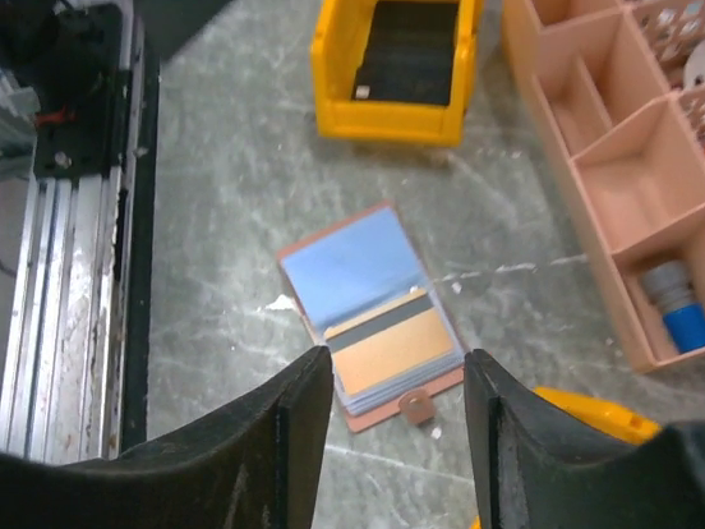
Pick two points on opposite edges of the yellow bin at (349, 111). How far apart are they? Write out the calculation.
True span ≈ 12.5 cm
Opposite edges: (312, 59), (474, 70)
Span in the image = sqrt((474 - 312)^2 + (70 - 59)^2) = 162 px
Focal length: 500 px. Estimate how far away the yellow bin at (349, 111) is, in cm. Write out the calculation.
Depth = focal length * true span / span in the image = 500 * 12.5 / 162 = 38.6 cm
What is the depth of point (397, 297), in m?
0.390
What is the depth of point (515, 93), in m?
0.447
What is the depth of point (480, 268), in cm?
40.1
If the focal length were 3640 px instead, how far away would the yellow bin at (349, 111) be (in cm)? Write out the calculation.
Depth = focal length * true span / span in the image = 3640 * 12.5 / 162 = 280.9 cm
